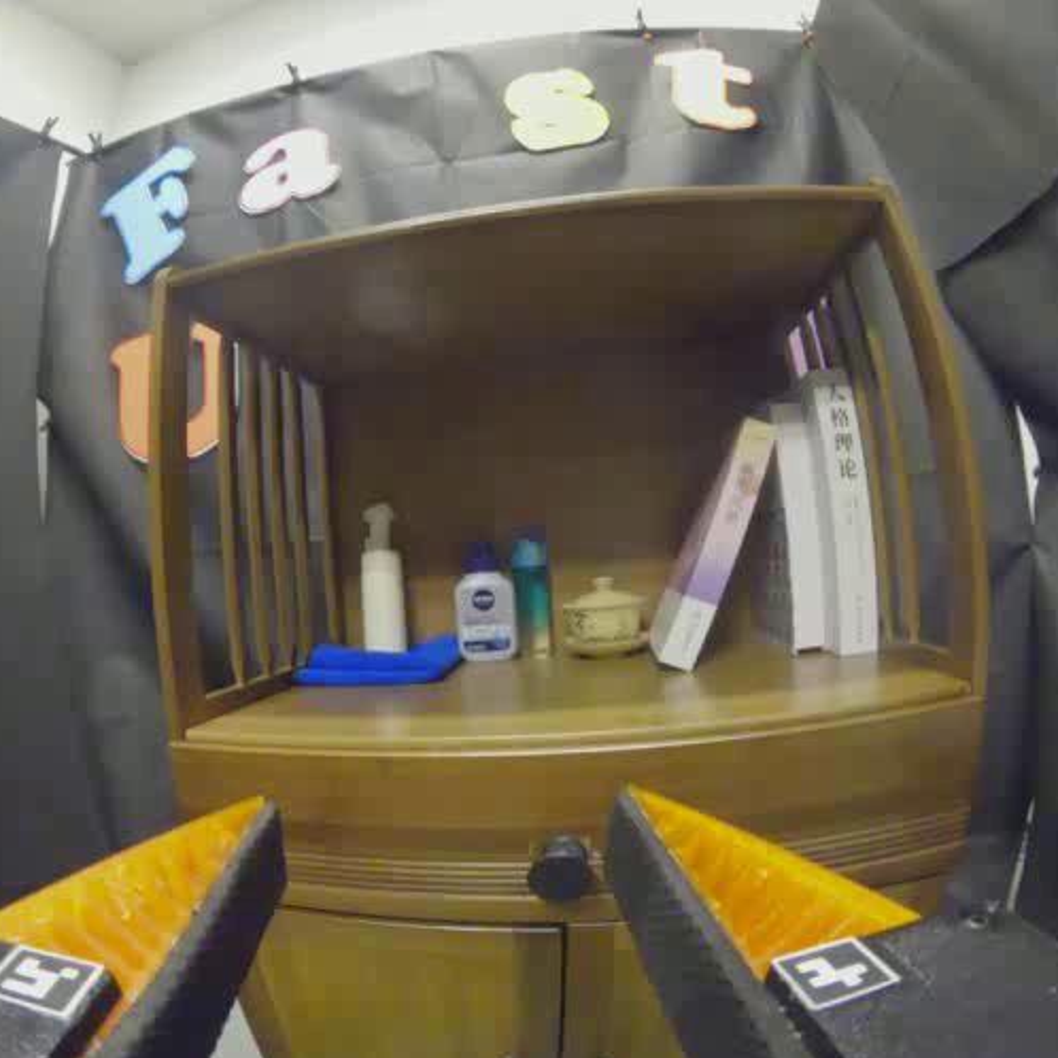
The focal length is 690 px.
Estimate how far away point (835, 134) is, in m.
0.886
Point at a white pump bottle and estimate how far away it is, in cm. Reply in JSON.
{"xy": [383, 578], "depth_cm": 73.6}
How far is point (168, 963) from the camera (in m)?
0.072
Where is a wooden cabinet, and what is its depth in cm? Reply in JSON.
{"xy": [555, 738], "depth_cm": 40.1}
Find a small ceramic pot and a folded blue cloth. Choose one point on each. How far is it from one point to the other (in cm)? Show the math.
Small ceramic pot: at (602, 619), depth: about 65.1 cm
Folded blue cloth: at (379, 663), depth: about 62.9 cm
Difference in the image plane: about 21.9 cm
Depth difference = 65.1 - 62.9 = 2.2 cm
Total distance = sqrt(difference in the image plane^2 + depth difference^2) = sqrt(21.9^2 + 2.2^2) = 22.0 cm
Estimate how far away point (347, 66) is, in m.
1.250
